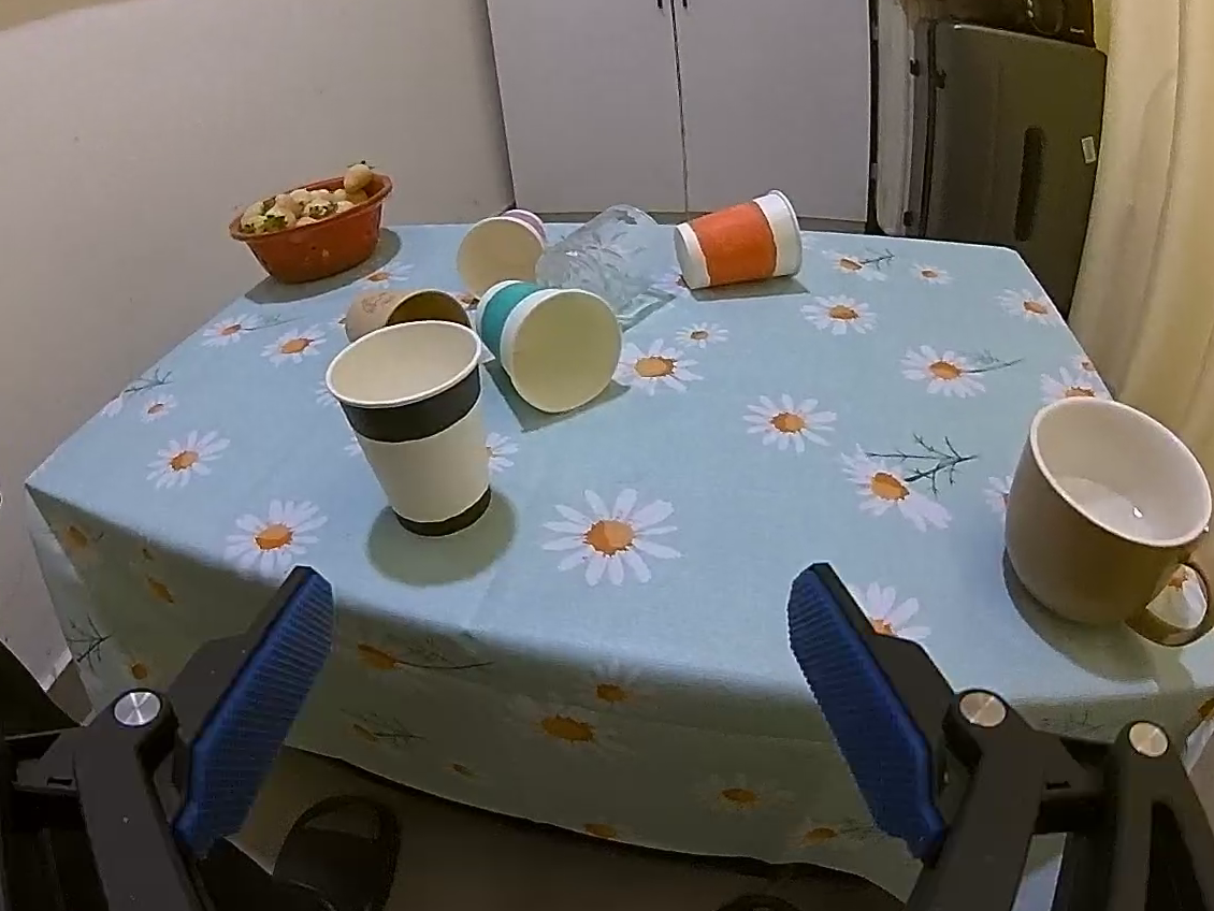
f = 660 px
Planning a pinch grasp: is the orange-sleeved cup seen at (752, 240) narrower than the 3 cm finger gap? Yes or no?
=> No
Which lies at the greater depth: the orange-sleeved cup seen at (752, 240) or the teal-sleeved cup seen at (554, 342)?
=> The orange-sleeved cup
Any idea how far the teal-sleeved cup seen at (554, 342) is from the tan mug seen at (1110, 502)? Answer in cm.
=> About 32.6 cm
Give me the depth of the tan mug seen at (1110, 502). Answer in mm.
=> About 242 mm
